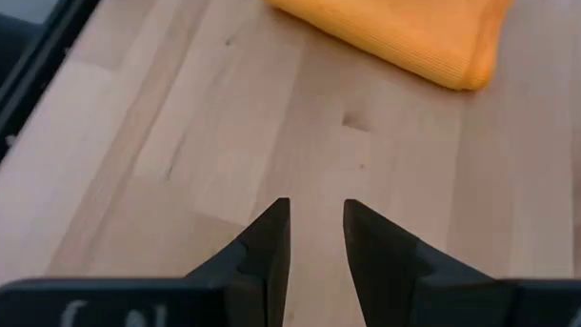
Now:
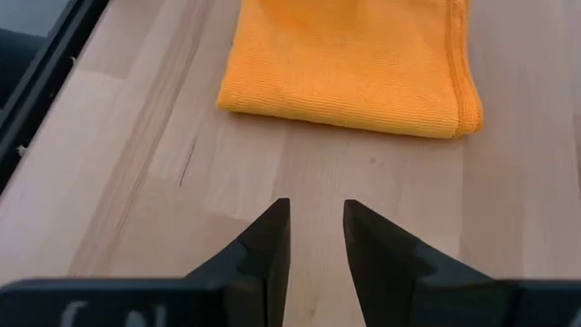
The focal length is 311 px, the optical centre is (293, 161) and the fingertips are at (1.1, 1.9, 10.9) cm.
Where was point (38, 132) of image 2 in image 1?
[26, 123]
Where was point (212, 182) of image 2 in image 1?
[199, 178]
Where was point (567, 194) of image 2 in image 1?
[559, 197]
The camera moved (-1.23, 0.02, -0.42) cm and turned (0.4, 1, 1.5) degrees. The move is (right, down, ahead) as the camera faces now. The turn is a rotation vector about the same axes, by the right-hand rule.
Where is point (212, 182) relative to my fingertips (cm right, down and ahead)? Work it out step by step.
In image 1: (199, 178)
Lens distortion: small
Corrected for the turn = (199, 178) rotated by (-0.4, -1, -1.5) degrees = (194, 183)
Parallax in x = 194 - 212 = -18 px
Pixels from centre = 194 - 293 = -99 px
Depth = (focal length · move right - pixels from centre · move ahead) / parallax = (311 · (-1.23) - (-99) · (-0.42)) / (-18) = (-382.53 - 41.58) / (-18) = -424.11 / (-18) = 23.6 cm
Right of the camera = (x - centre x) · depth / focal length = (212 - 293) · 23.6 / 311 = -6.1 cm
Down from the camera = (y - centre y) · depth / focal length = (182 - 161) · 23.6 / 311 = 1.6 cm
From the fingertips = (right, down, depth) - fingertips = (-6.1, 1.6, 23.6) - (1.1, 1.9, 10.9) = (-7.2, -0.3, 12.7) cm
Would the fingertips close on that exact spot? no
